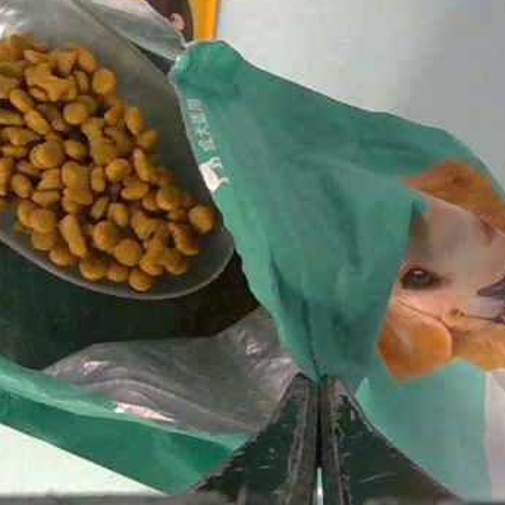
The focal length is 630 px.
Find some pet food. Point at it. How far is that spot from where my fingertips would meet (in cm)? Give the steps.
Where the fingertips would meet: pixel (318, 384), depth ≈ 14.9 cm
Pet food: pixel (24, 126), depth ≈ 16.0 cm
Ahead = object depth - fingertip depth = 16.0 - 14.9 = 1.1 cm
Right of the fingertips ≈ -7.5 cm
Down from the fingertips ≈ -6.4 cm
Distance = √(ahead² + right² + down²) = √(1.1² + (-7.5)² + (-6.4)²) = 9.9 cm
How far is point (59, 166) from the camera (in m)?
0.160
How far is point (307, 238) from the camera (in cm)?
15.2
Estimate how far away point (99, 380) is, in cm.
16.0
